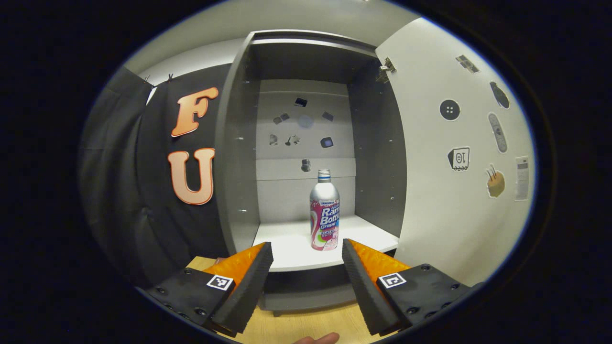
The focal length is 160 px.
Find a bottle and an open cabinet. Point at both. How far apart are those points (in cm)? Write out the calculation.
Bottle: at (324, 210), depth ≈ 31.3 cm
Open cabinet: at (306, 62), depth ≈ 39.4 cm
Gap across the image ≈ 52.4 cm
Depth gap = 39.4 - 31.3 = 8.1 cm
Total distance = sqrt(gap across the image^2 + depth gap^2) = sqrt(52.4^2 + 8.1^2) = 53.0 cm
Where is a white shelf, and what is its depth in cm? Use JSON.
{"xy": [287, 248], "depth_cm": 34.6}
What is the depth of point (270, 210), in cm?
55.0
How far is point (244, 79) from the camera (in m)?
0.273
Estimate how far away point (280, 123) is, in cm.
55.3
